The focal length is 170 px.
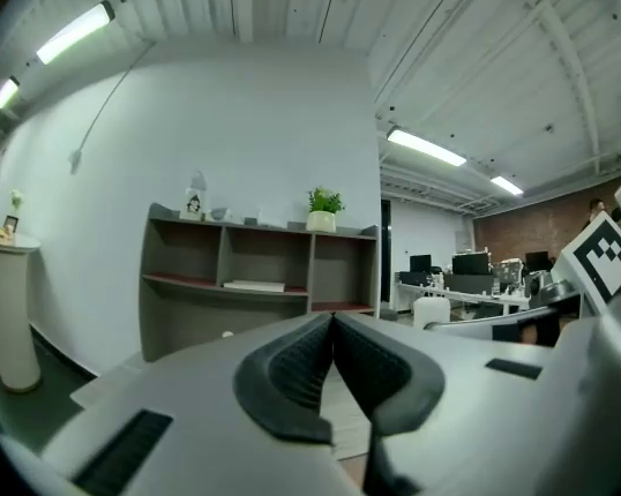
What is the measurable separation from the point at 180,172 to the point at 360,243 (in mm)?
840

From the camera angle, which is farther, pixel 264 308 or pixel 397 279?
pixel 397 279

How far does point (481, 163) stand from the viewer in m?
1.946

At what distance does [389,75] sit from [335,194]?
1.604m

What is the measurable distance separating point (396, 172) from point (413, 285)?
2052 millimetres

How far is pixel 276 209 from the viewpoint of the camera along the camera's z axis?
68.8 centimetres

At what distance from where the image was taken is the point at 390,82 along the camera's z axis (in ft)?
3.696

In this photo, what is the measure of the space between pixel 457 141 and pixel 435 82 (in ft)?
3.716

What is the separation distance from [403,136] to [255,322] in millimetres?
1925

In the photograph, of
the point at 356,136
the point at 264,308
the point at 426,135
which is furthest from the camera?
the point at 426,135

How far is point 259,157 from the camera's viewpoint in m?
0.687

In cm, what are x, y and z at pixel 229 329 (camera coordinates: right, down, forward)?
(-31.4, 31.6, 62.6)

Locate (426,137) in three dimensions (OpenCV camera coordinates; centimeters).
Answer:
(119.7, -113.2, 135.9)

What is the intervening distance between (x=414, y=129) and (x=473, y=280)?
2.087 m

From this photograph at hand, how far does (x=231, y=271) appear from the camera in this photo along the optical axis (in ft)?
2.081

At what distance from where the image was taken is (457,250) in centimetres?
361.4

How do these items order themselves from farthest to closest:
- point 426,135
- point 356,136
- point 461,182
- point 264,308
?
1. point 461,182
2. point 426,135
3. point 356,136
4. point 264,308

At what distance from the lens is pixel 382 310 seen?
314.8 centimetres

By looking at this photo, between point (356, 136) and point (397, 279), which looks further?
point (397, 279)

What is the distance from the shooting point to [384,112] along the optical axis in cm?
151.2

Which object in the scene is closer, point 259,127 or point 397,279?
point 259,127

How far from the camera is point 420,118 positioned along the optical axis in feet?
4.802

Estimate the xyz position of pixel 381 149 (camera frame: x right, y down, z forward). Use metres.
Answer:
(0.987, -1.382, 2.082)
